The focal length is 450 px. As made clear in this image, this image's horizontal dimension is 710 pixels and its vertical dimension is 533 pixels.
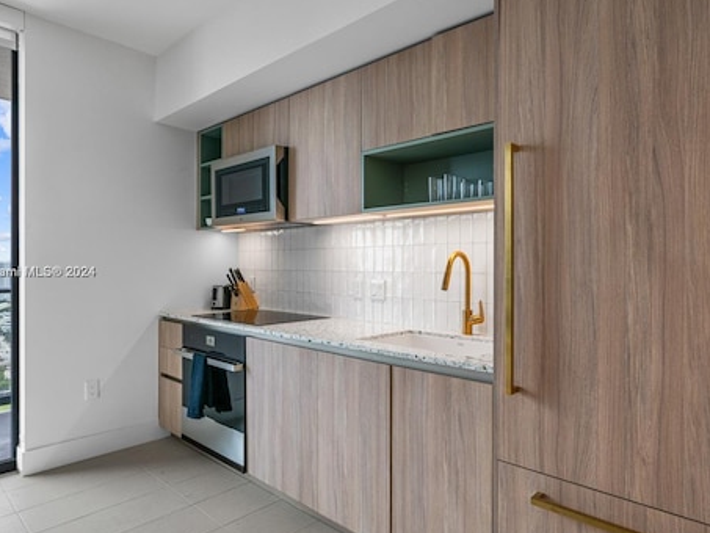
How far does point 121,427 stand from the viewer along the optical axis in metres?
3.16

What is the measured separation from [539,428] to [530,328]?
283mm

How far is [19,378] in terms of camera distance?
113 inches

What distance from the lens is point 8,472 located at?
2.84m

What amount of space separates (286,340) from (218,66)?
5.20ft

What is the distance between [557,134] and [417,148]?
2.95 ft

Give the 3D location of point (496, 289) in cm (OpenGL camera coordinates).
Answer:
(44, -7, -135)

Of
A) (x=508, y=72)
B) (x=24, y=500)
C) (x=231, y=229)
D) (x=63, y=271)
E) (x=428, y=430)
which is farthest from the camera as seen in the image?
(x=231, y=229)

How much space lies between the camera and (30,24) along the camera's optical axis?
2830mm

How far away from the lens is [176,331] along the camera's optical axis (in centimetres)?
315

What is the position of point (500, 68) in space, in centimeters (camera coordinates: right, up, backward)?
(44, 60, -133)

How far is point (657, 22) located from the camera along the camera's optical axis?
1.02m

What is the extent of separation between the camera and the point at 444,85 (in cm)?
184

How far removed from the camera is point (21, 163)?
2.86 m

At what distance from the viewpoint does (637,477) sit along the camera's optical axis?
1.04 meters

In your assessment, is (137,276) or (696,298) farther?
(137,276)

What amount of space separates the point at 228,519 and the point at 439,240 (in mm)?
1703

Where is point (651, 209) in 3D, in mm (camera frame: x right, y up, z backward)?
(716, 138, -1027)

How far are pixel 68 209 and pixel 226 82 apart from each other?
133cm

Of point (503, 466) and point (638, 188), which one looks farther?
point (503, 466)

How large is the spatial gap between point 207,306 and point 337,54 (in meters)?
2.26

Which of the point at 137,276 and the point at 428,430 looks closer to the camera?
the point at 428,430

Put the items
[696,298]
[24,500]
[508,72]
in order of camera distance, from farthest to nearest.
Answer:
[24,500]
[508,72]
[696,298]
